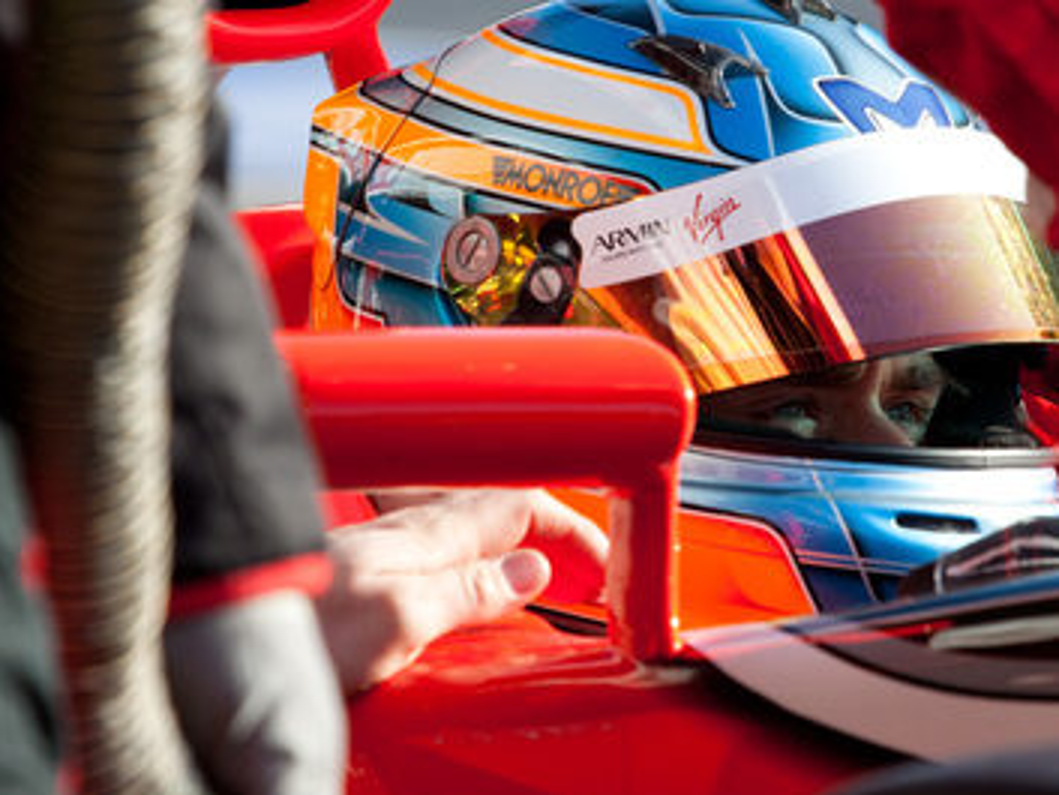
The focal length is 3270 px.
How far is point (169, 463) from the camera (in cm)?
67.7
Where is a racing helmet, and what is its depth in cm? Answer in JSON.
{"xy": [733, 250], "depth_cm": 127.5}
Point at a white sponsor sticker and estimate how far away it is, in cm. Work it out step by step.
Position in the image: (790, 199)
Edge pixels: (586, 247), (1006, 151)
Span in the image = √((1006 - 586)² + (247 - 151)²) = 431 px
Real span ≈ 16.9 cm
Depth = focal length × real span / span in the image = 3270 × 16.9 / 431 = 128.2 cm
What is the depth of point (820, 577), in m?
1.258
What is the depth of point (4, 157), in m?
0.656
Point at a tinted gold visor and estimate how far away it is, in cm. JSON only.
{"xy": [853, 289], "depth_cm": 125.5}
